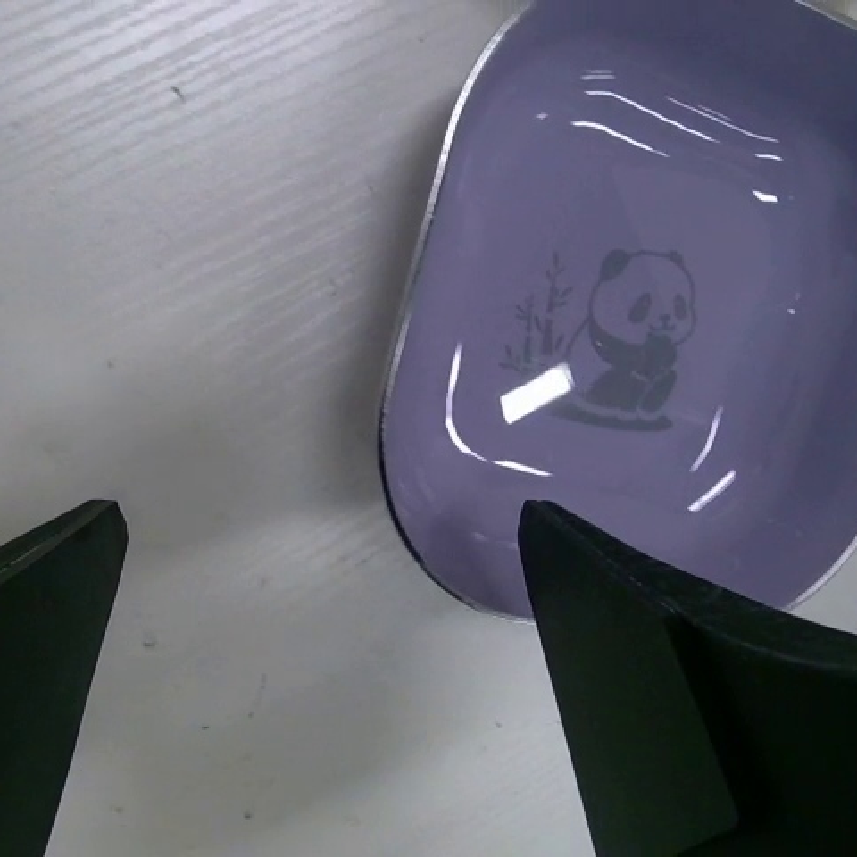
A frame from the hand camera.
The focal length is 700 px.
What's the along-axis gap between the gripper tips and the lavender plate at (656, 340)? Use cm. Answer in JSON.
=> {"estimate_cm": 5.5}
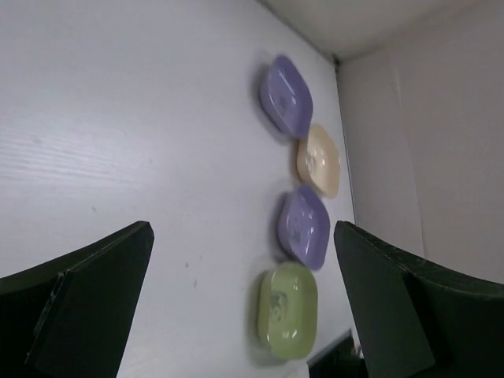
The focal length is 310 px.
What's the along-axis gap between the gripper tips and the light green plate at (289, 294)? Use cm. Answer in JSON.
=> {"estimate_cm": 11.8}
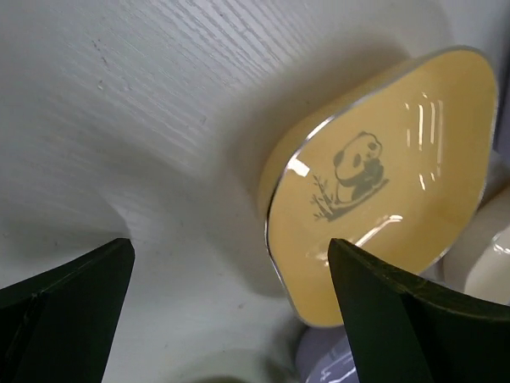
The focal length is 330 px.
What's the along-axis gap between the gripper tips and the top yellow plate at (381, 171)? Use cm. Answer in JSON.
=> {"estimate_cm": 6.3}
